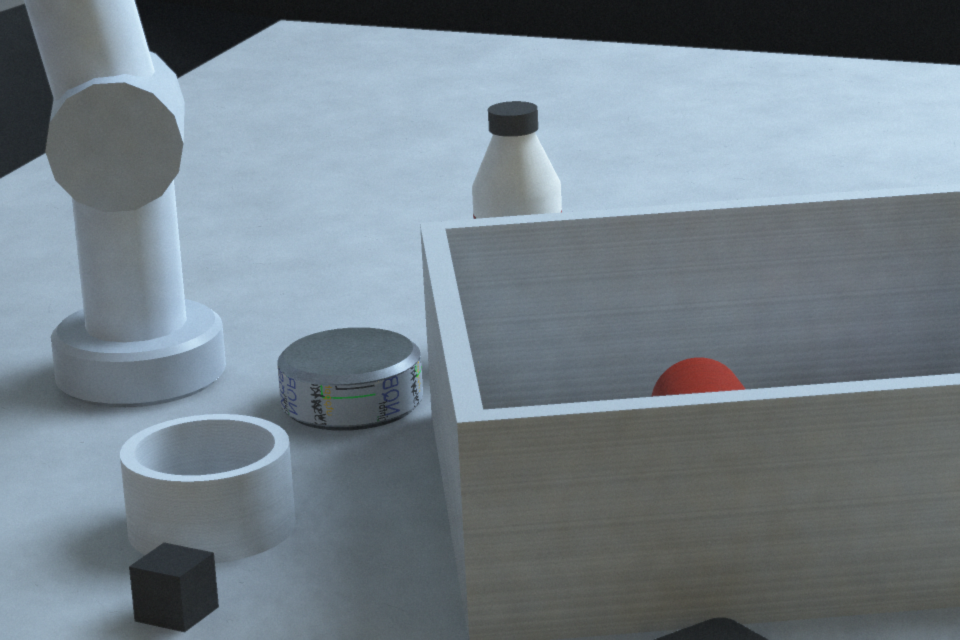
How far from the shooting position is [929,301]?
1.71 meters

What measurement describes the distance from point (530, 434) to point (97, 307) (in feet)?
1.45

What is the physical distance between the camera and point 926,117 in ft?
7.30

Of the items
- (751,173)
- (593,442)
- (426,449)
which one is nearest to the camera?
(593,442)

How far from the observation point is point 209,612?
1.49 meters

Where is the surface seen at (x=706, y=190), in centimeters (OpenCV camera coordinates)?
(16.2, -9.3, 208.9)

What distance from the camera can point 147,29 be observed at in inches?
213.19

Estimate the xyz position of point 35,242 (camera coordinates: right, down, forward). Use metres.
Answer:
(-0.313, -0.054, 2.055)

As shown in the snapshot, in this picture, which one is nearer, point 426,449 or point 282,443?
point 282,443

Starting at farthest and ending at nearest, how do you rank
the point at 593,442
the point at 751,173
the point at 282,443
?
the point at 751,173 → the point at 282,443 → the point at 593,442

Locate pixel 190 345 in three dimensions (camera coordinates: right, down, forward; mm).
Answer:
(-174, 15, 1759)

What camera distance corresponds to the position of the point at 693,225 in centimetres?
168.1

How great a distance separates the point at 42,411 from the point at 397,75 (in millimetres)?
723

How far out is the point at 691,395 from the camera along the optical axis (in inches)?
55.85

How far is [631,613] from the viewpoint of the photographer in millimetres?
1445

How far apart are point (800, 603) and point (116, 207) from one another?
504 mm

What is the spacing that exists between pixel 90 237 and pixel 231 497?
27.3cm

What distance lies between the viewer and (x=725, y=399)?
1412mm

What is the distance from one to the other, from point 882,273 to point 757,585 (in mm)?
316

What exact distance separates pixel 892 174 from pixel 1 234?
25.13 inches

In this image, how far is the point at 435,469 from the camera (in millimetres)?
1649

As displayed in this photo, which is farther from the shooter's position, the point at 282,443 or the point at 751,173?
the point at 751,173
